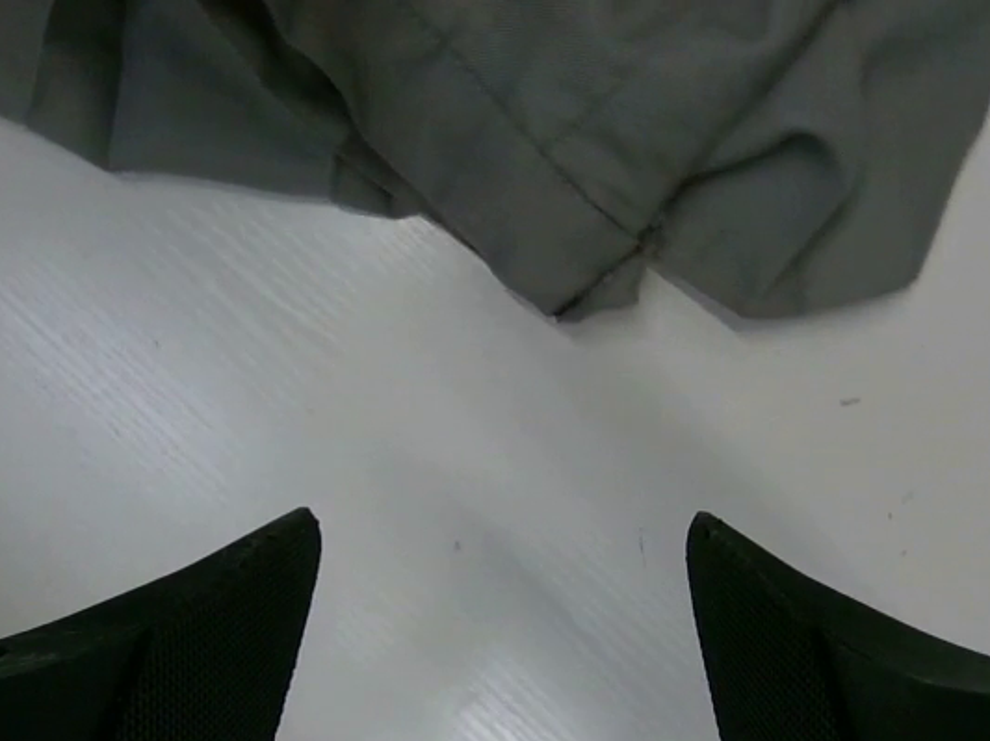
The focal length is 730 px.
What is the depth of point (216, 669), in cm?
10.0
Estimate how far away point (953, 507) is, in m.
0.290
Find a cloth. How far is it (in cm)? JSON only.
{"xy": [758, 145], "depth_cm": 20.4}
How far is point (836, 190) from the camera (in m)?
0.203
